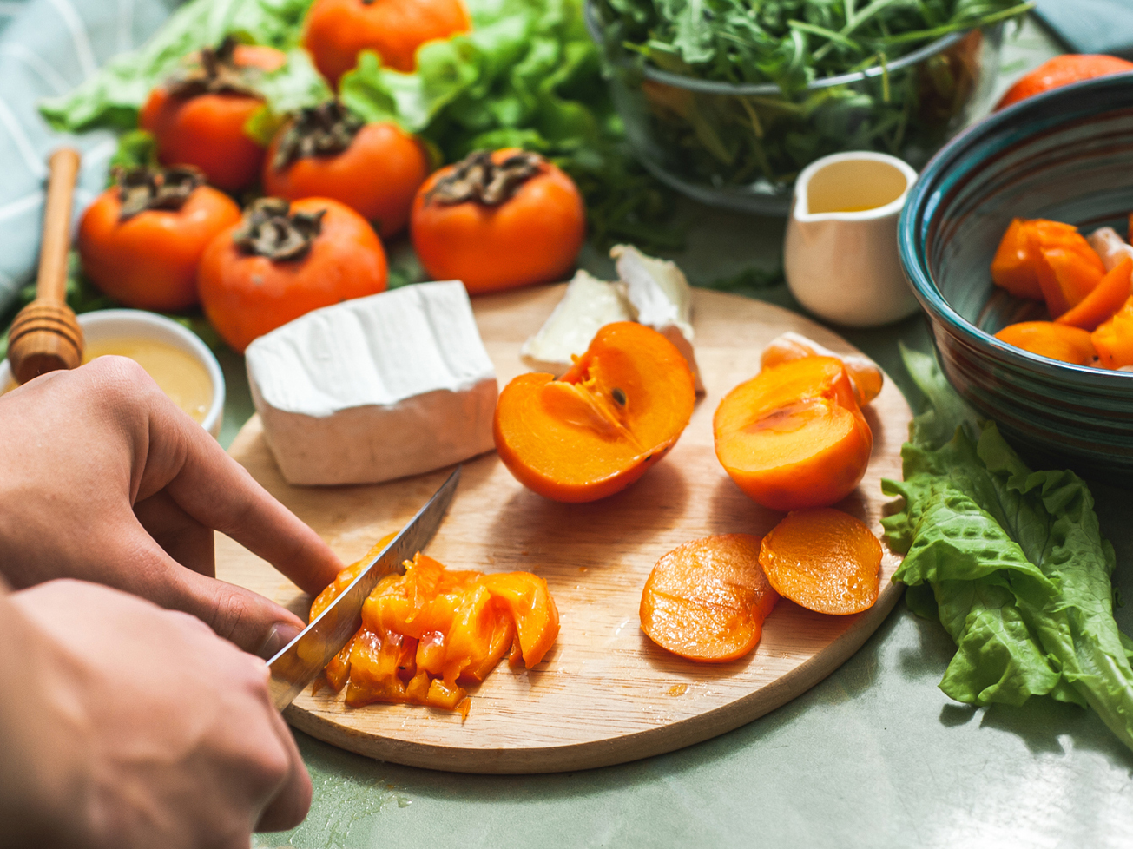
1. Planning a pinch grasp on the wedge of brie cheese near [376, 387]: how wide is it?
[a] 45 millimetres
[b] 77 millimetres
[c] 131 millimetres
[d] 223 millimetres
[b]
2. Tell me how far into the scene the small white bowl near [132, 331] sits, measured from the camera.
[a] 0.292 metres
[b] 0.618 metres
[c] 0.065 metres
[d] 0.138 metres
[b]
